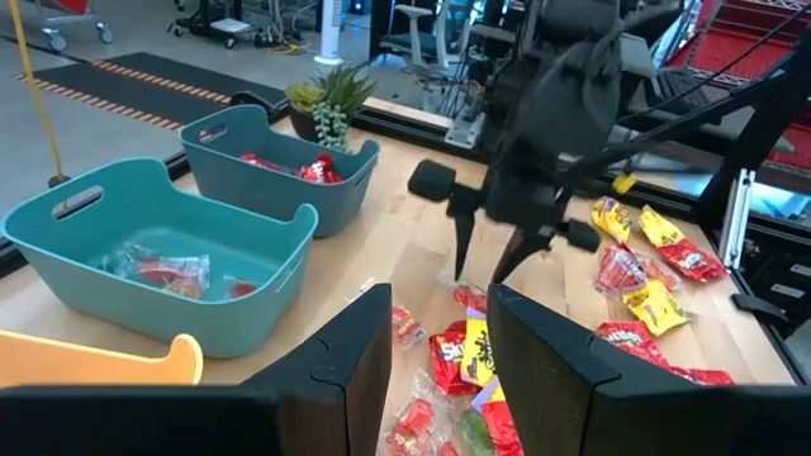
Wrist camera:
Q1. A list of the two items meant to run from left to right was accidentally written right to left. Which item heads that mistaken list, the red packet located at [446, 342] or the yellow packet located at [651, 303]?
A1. The yellow packet.

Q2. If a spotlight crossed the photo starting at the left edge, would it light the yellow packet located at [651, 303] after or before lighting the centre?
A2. After.

